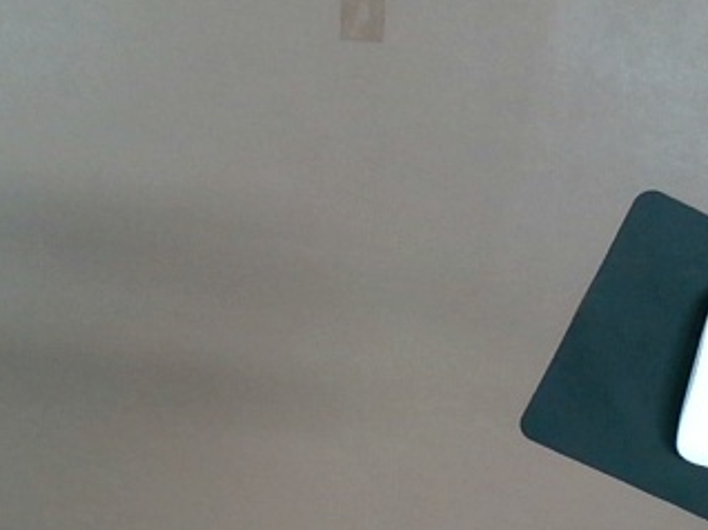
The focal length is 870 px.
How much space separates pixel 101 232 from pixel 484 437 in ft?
0.84

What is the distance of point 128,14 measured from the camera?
1.611 feet

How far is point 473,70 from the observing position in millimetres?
481

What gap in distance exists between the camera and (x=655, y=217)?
1.590ft

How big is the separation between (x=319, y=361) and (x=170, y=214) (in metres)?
0.12

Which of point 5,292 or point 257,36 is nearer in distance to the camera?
point 257,36

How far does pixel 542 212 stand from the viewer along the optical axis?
489 mm

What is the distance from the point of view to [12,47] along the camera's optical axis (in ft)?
1.64

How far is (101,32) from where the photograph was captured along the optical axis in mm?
494

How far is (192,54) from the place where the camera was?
0.49m

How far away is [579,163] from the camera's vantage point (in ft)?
1.59

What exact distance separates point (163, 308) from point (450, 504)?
0.21 metres

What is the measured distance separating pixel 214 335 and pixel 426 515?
0.17 m

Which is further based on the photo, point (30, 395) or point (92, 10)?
point (30, 395)

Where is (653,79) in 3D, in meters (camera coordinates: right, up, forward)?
(0.164, 0.101, 0.475)

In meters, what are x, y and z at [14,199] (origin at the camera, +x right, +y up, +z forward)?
(-0.195, 0.037, 0.511)

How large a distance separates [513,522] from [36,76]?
0.38m

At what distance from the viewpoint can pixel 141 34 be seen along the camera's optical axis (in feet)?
1.61

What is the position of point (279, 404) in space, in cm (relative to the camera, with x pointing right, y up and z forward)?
(-4.4, -8.4, 51.6)

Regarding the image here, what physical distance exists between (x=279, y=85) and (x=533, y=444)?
0.835 feet
